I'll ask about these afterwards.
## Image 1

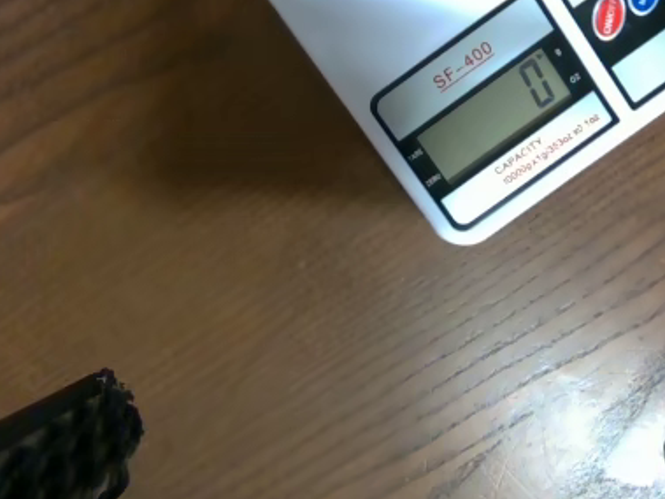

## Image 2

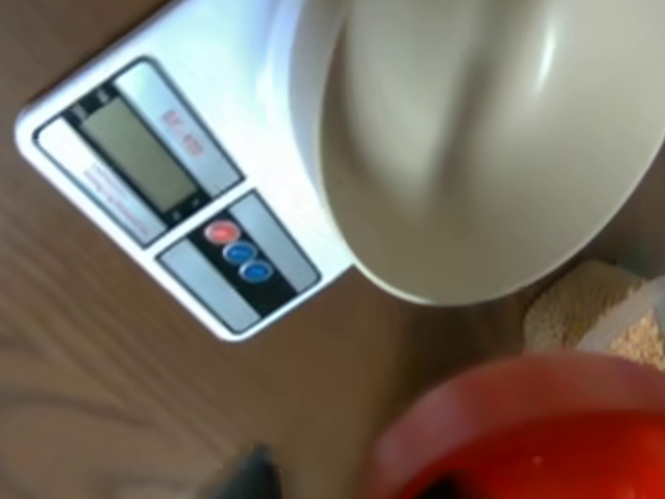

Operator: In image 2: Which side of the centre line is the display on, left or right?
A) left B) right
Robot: A) left
